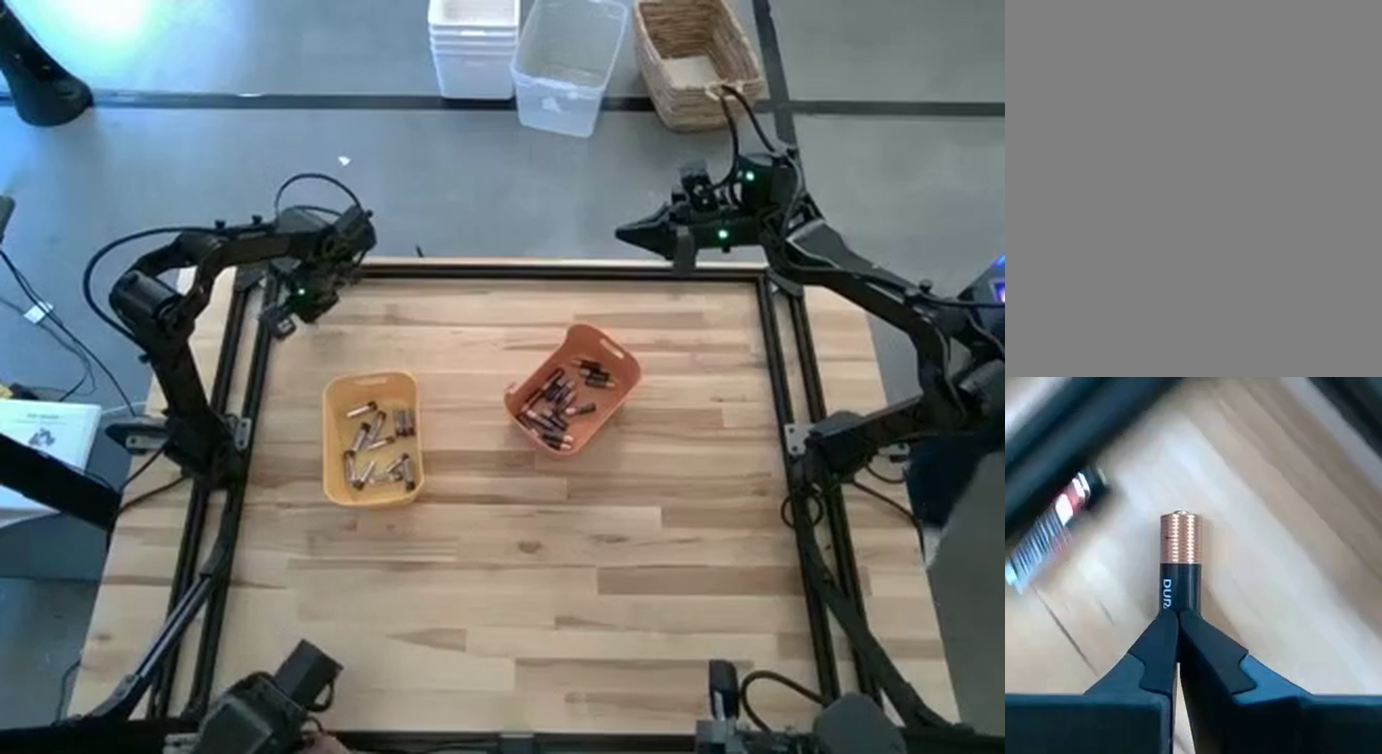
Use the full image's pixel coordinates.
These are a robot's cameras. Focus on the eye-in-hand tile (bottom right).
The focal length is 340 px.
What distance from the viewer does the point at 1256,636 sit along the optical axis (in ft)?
0.394

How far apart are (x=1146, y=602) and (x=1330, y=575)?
0.063 meters

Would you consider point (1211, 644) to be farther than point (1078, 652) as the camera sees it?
No

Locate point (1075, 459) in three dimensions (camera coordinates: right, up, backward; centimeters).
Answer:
(-3.9, 3.5, -10.8)

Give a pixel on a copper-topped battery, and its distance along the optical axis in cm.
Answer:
(1179,559), 10.9 cm

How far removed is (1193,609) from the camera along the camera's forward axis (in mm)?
110

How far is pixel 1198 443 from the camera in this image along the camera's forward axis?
0.117 m

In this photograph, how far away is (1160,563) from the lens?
11.3cm

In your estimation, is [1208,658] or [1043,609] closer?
[1208,658]

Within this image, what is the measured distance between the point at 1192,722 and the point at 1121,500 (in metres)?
0.075

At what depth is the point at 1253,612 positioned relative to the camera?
120 millimetres

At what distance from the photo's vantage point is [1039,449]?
0.106 meters

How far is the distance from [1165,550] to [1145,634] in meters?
0.034

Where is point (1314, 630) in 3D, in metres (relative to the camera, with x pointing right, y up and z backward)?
(0.040, -0.022, -0.120)

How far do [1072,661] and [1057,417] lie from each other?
8.6cm

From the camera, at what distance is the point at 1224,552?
0.119 metres

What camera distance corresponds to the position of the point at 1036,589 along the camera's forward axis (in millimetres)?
121
